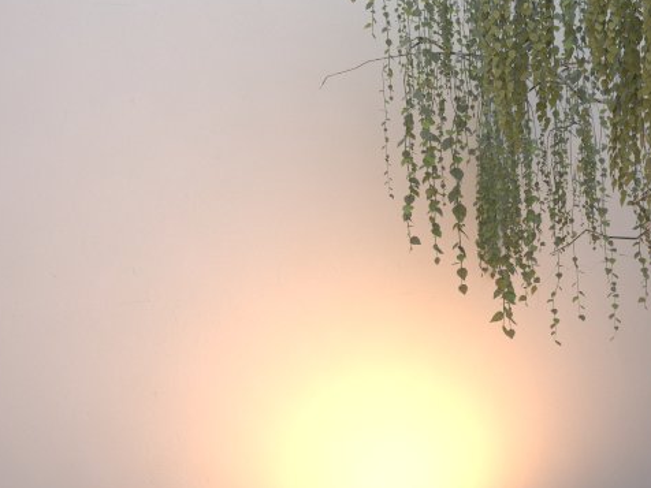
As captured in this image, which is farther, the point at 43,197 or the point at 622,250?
the point at 622,250

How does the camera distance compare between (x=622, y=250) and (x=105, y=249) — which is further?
(x=622, y=250)

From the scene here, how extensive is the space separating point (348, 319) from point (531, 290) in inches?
23.9

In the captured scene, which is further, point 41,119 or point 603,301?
point 603,301

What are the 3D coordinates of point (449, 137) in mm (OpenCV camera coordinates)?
(358, -332, 3708)

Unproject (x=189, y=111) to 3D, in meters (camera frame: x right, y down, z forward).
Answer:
(-0.39, -0.39, 3.95)

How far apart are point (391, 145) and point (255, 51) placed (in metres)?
0.49

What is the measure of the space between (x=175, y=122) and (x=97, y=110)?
0.21 meters

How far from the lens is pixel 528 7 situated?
3077 millimetres

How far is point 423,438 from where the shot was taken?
398cm

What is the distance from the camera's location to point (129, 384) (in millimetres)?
3833

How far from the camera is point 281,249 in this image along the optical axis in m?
3.96

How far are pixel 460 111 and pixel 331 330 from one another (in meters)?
0.82

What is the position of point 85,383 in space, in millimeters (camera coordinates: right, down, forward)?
(-673, 426, 3813)

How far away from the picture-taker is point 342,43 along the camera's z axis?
4066 mm

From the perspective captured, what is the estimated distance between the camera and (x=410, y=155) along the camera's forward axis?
12.2 feet

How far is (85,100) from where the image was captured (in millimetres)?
3903

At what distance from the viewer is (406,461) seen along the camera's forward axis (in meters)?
3.96

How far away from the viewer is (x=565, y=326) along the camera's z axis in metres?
4.11

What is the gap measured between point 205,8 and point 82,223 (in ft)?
2.47

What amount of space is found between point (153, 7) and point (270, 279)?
87cm
